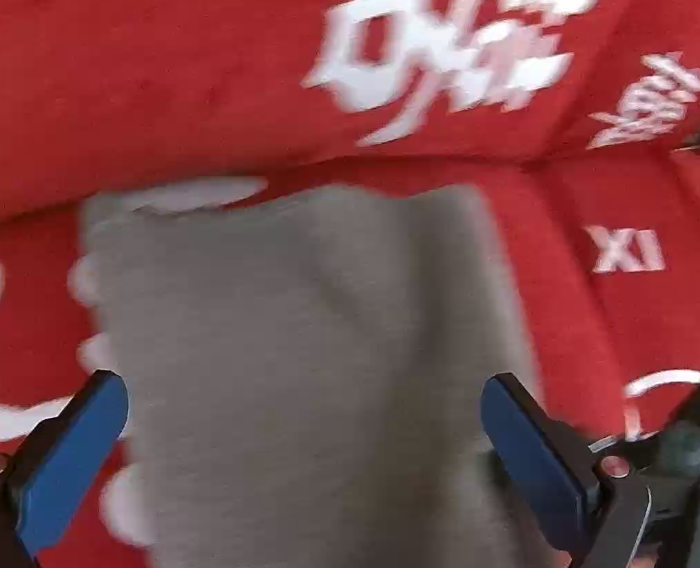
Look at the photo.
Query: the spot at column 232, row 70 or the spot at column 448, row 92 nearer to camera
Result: The spot at column 232, row 70.
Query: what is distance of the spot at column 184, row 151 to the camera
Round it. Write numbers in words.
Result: Twenty centimetres.
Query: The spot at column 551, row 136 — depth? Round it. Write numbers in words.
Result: Thirty-seven centimetres.
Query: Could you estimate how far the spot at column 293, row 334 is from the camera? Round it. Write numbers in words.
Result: Twenty-two centimetres.
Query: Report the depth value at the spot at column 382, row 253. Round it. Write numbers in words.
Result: Twenty-four centimetres.
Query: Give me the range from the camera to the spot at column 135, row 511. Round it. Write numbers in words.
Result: Eighteen centimetres.
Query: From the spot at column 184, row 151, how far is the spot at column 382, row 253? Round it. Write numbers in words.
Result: Twelve centimetres.
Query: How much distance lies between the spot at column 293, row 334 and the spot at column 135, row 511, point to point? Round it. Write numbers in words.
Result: Thirteen centimetres.
